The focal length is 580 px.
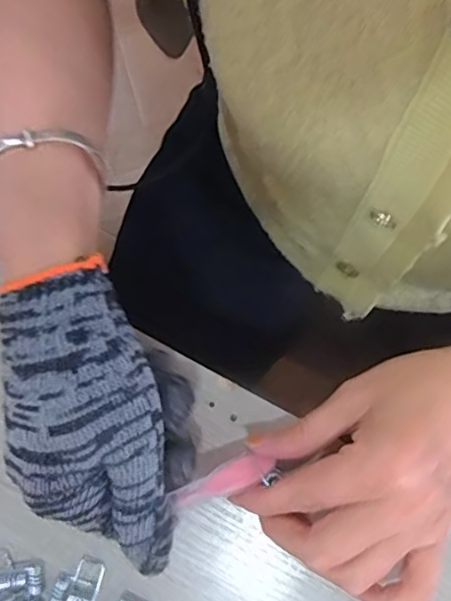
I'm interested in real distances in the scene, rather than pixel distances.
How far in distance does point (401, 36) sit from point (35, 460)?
0.676 feet

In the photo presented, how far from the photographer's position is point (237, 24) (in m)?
0.234

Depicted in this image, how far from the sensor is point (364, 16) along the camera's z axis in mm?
199

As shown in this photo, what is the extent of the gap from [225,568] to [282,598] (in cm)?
3.2

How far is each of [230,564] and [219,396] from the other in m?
0.085

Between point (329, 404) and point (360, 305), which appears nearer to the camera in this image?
point (329, 404)

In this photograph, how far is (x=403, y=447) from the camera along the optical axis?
9.22 inches

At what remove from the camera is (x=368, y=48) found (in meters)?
0.208

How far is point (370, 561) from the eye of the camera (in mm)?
246

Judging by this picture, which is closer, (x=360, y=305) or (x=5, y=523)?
(x=5, y=523)

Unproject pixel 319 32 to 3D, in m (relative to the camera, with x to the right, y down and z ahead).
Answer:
(0.034, -0.097, 0.212)

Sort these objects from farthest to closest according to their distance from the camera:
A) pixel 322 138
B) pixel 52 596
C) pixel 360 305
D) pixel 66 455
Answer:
pixel 360 305
pixel 52 596
pixel 322 138
pixel 66 455

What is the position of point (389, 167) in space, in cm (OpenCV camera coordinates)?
(7.1, -5.7, 24.9)

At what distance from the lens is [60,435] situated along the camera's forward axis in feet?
0.726

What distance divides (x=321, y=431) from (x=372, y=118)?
0.139 metres

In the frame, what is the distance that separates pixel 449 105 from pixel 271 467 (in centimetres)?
17.3

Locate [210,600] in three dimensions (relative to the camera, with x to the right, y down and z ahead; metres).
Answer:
(-0.008, 0.151, 0.282)

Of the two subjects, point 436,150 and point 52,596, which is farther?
point 52,596

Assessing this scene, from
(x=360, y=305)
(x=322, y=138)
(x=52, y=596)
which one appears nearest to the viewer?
(x=322, y=138)

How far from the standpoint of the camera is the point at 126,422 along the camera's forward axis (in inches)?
8.85

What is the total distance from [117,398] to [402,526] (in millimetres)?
134

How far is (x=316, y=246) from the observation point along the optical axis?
0.375 m

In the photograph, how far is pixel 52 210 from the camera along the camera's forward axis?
244 mm
